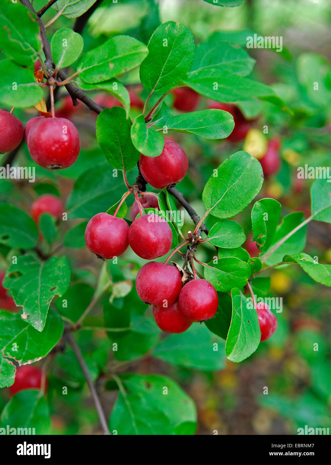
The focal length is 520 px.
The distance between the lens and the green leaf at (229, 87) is 25.2 centimeters.
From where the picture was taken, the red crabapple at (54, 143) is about 21.8 centimeters away.
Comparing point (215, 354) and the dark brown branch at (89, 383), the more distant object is point (215, 354).
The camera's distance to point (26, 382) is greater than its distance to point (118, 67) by 13.0 centimeters.
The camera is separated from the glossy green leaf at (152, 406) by 31.6 centimeters.
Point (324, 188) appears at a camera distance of 28.9 centimeters.
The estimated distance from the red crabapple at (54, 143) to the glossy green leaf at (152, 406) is 17.9 centimeters.
